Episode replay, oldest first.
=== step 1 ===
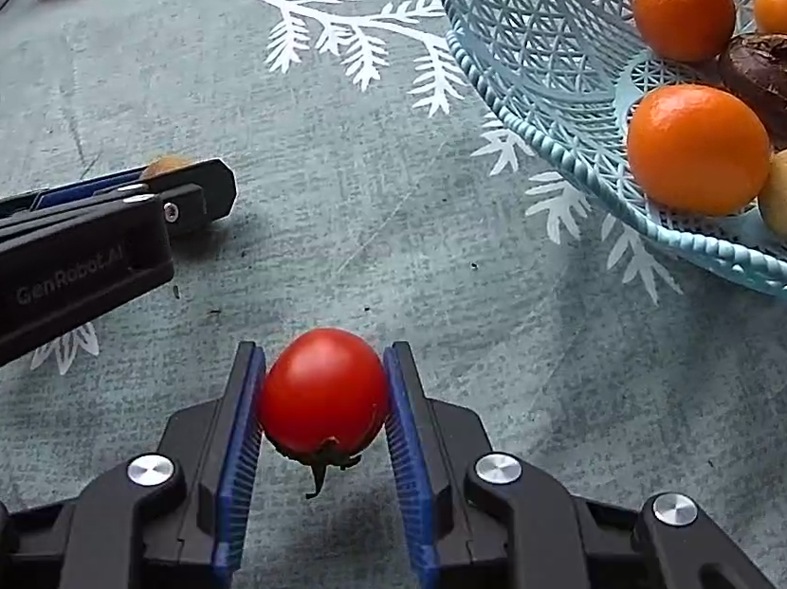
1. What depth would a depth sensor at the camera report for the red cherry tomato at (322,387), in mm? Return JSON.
{"value_mm": 103}
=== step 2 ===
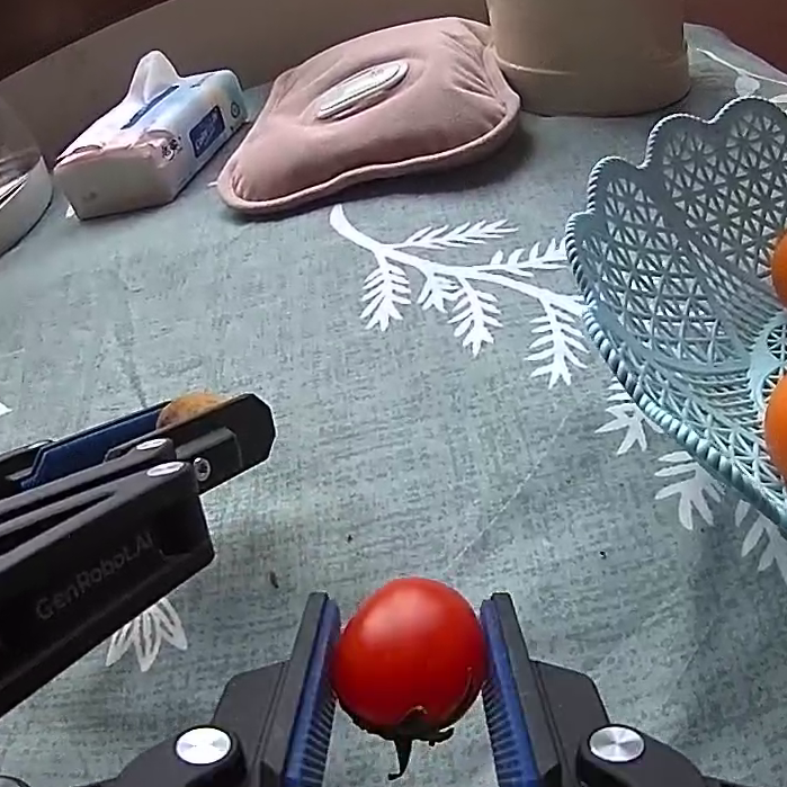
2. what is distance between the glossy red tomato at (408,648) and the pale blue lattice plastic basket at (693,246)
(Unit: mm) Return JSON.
{"value_mm": 184}
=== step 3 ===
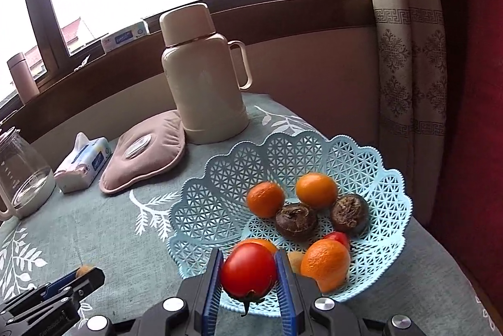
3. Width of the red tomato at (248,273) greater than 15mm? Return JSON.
{"value": true}
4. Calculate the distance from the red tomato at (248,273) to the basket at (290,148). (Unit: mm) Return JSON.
{"value_mm": 222}
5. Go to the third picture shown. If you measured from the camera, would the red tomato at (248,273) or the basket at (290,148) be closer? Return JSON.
{"value": "red tomato"}
